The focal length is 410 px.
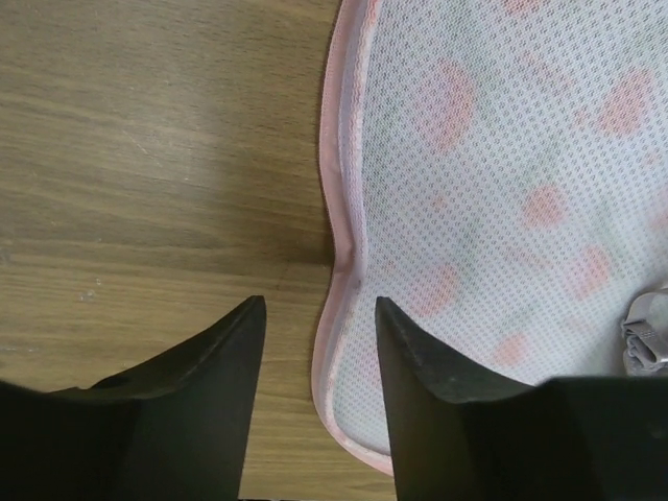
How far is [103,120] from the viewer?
129 millimetres

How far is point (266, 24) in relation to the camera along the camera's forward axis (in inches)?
4.75

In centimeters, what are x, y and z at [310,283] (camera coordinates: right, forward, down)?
(-1.1, 17.0, 1.2)

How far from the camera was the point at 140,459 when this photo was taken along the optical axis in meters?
0.058

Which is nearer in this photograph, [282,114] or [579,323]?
[282,114]

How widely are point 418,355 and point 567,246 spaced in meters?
0.117

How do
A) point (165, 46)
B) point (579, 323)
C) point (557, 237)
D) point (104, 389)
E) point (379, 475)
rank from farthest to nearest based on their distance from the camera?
point (379, 475), point (579, 323), point (557, 237), point (165, 46), point (104, 389)

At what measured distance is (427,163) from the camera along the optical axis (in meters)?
0.147

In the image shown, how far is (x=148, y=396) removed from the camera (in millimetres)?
63

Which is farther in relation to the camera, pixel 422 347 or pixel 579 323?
pixel 579 323

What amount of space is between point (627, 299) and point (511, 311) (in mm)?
58

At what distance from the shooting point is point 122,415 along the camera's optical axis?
0.169ft

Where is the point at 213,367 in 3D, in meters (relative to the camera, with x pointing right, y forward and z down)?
(-0.027, 0.088, 0.024)

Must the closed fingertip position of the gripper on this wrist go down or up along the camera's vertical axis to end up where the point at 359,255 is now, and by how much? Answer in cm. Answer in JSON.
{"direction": "up", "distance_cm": 1.9}

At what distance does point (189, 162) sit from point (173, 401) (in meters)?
0.094

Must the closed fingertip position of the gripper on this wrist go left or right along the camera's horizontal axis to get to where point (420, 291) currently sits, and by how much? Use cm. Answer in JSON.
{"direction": "right", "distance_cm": 4.2}

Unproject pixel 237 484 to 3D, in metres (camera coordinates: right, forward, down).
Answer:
(-0.027, 0.110, 0.062)

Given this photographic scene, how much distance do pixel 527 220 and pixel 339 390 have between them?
117 mm

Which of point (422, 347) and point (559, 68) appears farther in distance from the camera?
point (559, 68)

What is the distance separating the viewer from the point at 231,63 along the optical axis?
0.125 metres

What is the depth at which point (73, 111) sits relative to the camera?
0.126 meters

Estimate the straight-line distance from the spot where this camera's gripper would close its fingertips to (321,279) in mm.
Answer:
22

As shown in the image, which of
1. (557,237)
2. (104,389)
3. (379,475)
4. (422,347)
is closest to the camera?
(104,389)

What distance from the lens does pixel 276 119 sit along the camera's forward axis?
13.5cm

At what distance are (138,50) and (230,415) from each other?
107mm

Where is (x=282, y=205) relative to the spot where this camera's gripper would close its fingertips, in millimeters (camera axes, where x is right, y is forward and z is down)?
(-14, 2, -37)

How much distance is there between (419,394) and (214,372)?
1.74 inches
